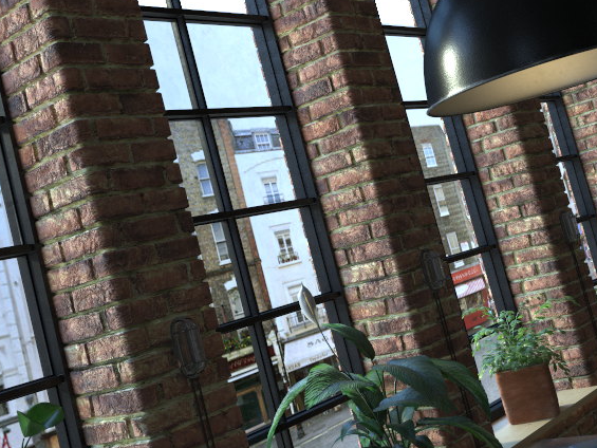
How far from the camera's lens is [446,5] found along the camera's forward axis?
1869 millimetres

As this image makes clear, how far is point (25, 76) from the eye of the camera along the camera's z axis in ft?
7.62

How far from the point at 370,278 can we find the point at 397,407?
49 centimetres

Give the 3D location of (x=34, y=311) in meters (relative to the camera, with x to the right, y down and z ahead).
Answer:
(-0.67, 0.22, 2.36)

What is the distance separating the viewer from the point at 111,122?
232 cm

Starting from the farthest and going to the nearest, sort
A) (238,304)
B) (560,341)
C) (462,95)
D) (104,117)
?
(560,341), (238,304), (104,117), (462,95)

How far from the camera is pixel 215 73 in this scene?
3.11 metres

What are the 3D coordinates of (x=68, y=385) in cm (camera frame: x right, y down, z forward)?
(-58, 41, 234)

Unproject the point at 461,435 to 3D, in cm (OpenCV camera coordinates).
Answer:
(55, 71, 320)

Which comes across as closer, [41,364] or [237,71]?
[41,364]

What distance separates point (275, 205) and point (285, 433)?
29.3 inches

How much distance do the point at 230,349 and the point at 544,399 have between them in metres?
1.44

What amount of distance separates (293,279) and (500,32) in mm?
1582

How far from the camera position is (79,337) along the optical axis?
90.9 inches

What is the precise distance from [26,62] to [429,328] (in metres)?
1.64

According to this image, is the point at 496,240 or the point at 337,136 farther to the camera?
the point at 496,240

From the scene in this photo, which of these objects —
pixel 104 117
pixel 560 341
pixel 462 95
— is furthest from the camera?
pixel 560 341

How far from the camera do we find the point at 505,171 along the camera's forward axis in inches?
165

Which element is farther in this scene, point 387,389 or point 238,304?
point 387,389

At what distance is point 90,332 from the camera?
7.48 feet

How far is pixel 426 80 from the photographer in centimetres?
195

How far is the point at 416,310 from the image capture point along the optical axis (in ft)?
10.5

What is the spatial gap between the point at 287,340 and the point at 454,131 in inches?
64.6
